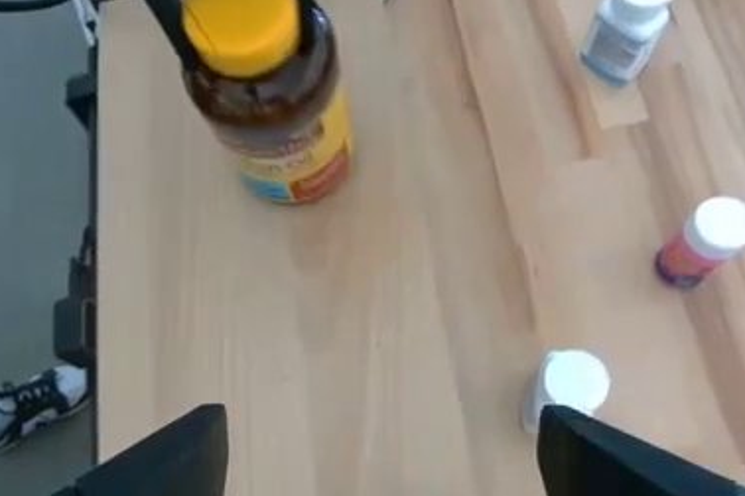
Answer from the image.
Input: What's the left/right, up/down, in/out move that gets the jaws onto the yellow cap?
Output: left: 0.05 m, up: 0.08 m, forward: 0.18 m
